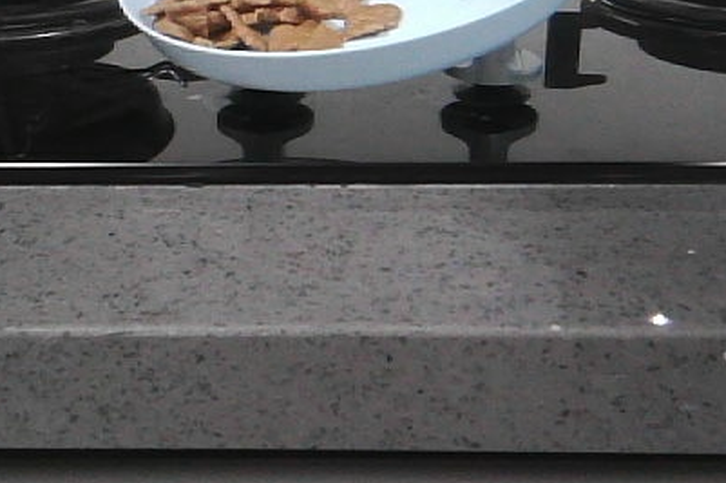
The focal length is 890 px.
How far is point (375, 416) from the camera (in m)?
0.243
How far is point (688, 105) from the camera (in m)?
0.836
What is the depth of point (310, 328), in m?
0.234
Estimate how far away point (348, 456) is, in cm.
28.6
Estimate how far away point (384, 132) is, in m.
0.860
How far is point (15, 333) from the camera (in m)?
0.235
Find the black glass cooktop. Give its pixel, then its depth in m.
(649, 76), 0.828 m
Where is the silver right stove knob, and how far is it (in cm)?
(496, 67), 34.6 cm
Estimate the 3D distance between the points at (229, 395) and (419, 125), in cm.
62.9
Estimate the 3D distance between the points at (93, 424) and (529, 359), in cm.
12.0
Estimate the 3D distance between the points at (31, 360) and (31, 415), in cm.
1.8
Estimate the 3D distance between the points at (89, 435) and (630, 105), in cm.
69.0
